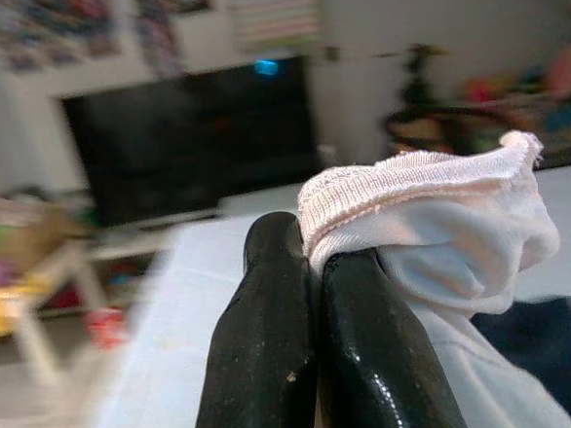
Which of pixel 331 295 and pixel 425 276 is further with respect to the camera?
pixel 425 276

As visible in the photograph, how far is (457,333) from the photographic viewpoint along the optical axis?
0.097 m

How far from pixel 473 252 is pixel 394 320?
40 mm

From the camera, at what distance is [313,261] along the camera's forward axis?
2.98 inches

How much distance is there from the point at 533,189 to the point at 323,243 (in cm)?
5.7

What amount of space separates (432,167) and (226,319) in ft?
0.176

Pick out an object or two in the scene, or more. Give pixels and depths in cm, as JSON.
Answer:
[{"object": "hem", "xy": [404, 190], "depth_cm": 8.0}]

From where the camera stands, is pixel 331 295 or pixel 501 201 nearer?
pixel 331 295

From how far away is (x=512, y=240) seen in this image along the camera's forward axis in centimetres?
9.3

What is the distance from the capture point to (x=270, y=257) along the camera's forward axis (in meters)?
0.071

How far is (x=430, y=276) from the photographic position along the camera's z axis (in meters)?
0.090

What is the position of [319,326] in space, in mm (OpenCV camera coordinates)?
(6, 20, 69)

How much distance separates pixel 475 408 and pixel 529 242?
0.045 meters

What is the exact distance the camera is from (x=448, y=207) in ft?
0.279

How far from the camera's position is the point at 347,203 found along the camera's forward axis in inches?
3.09

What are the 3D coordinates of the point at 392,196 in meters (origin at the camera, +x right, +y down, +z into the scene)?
(0.021, -0.004, 0.079)

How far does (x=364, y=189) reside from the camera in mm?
80
